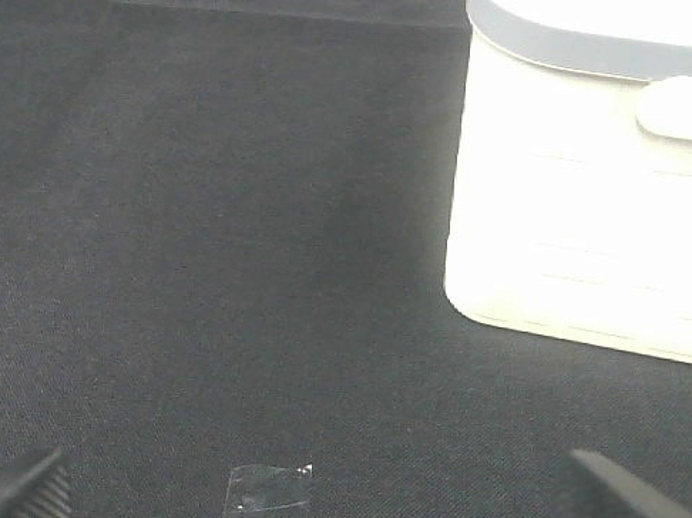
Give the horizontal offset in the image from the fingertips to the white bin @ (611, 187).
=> Right 5.7 inches.
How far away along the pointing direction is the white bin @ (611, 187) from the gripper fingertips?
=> Around 9.2 inches.
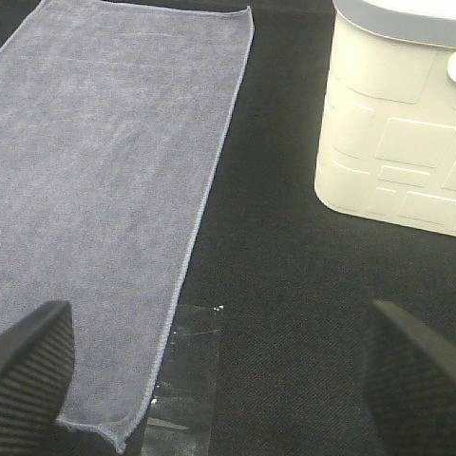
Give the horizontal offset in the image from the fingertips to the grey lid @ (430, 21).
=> Right 5.1 inches.
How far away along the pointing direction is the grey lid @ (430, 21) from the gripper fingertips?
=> Around 7.8 inches.
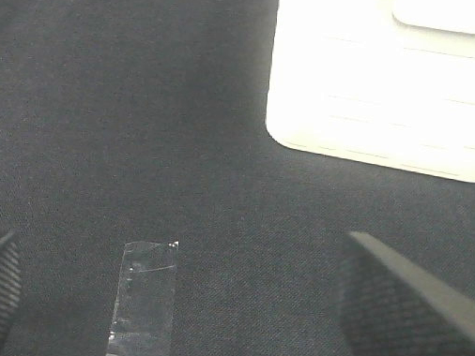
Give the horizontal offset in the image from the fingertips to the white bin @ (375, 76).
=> Right 6.0 inches.
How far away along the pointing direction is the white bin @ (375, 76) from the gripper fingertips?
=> Around 9.5 inches.
